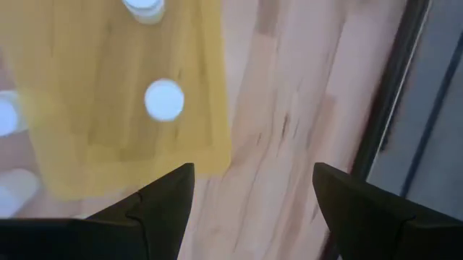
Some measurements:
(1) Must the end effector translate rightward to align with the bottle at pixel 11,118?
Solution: no
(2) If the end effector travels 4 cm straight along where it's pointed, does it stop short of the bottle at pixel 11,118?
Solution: yes
